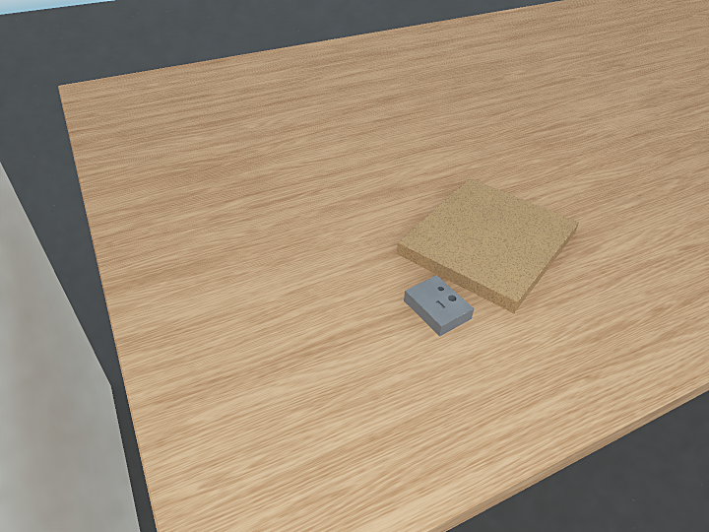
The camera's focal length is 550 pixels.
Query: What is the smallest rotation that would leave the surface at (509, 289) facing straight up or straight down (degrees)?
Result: 0
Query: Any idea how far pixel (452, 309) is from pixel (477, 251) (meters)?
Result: 0.11
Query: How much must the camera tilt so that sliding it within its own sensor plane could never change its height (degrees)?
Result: 47
